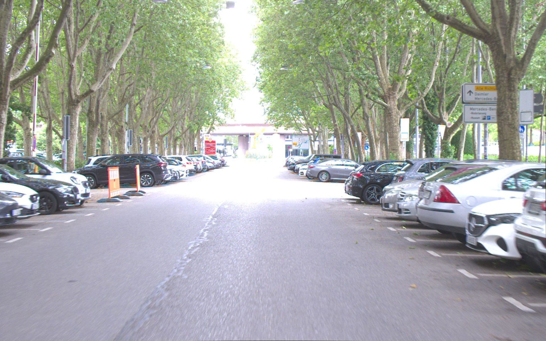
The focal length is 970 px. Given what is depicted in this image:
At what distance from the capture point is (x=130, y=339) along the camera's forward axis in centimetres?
783

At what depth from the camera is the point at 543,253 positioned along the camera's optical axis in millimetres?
10962

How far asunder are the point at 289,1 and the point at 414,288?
52197mm

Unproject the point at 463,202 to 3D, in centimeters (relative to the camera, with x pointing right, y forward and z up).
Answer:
(306, 1547, -56)

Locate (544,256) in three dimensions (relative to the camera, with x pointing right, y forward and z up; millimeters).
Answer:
(3070, 10957, -1002)

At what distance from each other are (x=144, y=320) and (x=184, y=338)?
877 millimetres

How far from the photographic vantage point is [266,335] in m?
8.02

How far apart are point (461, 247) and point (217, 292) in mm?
7349

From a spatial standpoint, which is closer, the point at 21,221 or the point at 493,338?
the point at 493,338

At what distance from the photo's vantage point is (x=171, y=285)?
439 inches

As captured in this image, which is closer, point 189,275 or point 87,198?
point 189,275

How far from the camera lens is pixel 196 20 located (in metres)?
50.8

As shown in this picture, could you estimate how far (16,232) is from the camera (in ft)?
64.8

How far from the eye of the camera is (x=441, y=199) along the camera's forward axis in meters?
15.8

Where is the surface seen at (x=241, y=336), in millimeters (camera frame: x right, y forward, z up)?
(-244, 7868, -1363)

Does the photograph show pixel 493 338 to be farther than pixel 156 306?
No

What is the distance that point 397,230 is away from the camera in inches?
786

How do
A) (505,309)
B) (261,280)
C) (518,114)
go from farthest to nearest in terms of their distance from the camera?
(518,114) > (261,280) > (505,309)

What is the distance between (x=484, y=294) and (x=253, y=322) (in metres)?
3.22

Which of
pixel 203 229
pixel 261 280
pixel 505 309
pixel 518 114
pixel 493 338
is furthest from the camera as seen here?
pixel 518 114

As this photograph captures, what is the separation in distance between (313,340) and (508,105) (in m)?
24.2

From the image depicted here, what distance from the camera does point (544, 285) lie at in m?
11.6

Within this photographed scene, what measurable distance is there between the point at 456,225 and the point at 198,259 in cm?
427
